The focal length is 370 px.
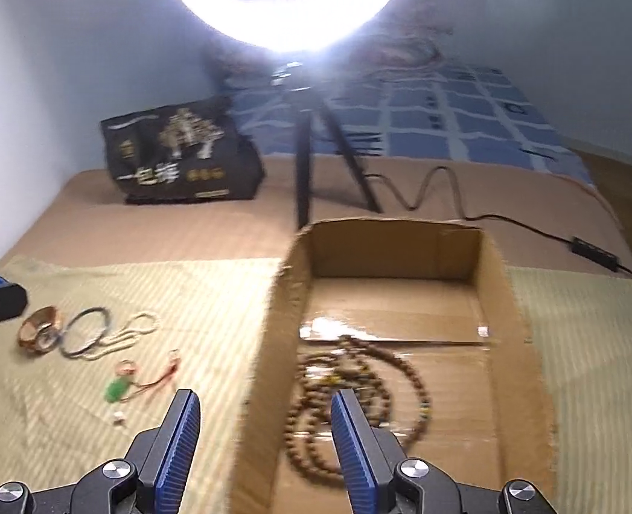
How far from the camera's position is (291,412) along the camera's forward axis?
24.7 centimetres

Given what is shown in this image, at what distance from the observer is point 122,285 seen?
1.282 ft

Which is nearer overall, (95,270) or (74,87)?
(95,270)

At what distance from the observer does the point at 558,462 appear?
195 mm

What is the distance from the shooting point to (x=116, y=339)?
327mm

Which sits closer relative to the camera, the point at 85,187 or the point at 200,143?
the point at 200,143

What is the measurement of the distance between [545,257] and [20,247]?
791 mm

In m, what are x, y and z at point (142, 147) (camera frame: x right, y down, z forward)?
(-0.249, -0.170, 0.491)

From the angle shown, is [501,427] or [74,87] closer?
[501,427]

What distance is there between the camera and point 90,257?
450mm

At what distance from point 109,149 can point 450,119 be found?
26.44 inches

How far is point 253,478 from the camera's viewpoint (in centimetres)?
18.3

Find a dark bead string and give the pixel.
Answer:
(384, 397)

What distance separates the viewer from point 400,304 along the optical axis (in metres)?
0.321

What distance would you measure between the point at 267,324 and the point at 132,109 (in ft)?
2.738

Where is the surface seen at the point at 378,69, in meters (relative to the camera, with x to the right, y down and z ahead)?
(0.204, -0.571, 1.022)

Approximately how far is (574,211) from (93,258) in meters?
0.674

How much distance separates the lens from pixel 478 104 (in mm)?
842
